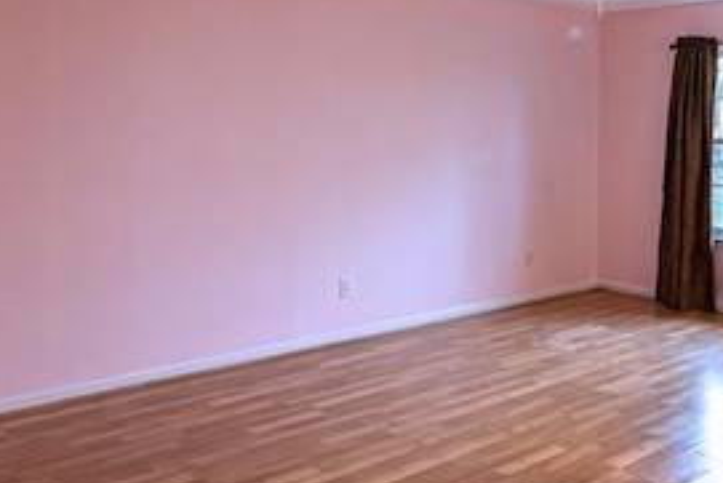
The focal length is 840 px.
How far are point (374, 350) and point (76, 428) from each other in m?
1.81

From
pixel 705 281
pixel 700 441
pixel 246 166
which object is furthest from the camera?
pixel 705 281

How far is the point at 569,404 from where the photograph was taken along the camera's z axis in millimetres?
4380

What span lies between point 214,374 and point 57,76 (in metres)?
1.85

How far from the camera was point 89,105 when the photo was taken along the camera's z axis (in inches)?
188

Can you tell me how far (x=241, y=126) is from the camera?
17.2 ft

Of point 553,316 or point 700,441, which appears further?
point 553,316

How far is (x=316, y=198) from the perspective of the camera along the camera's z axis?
5.58 meters

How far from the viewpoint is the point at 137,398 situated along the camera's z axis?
483 centimetres

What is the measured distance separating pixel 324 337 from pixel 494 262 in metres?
1.60

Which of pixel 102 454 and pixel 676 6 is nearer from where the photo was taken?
pixel 102 454

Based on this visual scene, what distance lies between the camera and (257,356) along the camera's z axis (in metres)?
5.46

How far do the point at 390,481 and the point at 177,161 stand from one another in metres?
2.37

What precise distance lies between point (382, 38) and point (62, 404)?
9.52 feet

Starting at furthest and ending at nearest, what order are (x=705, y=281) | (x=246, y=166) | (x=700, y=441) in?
(x=705, y=281) > (x=246, y=166) > (x=700, y=441)

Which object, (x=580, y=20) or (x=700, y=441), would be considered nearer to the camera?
(x=700, y=441)

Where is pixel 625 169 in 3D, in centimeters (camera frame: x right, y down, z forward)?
(229, -62, 696)

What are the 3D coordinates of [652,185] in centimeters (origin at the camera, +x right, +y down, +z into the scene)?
(245, -46, 673)

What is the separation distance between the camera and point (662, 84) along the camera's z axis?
21.4ft

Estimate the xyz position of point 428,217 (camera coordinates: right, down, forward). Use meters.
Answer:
(0.51, -0.18, 6.13)

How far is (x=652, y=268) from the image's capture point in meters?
6.83

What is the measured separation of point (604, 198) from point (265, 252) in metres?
3.24

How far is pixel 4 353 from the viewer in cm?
468
